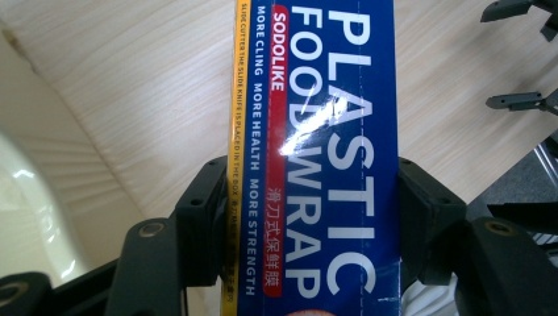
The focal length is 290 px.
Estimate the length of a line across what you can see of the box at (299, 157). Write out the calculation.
True size ~ 5.4 cm
Edge pixels: (229, 157), (396, 157)
Size in the image = 396 - 229 = 167 px
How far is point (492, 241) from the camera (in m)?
0.062
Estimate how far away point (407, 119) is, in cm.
33.0
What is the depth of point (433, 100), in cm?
33.7
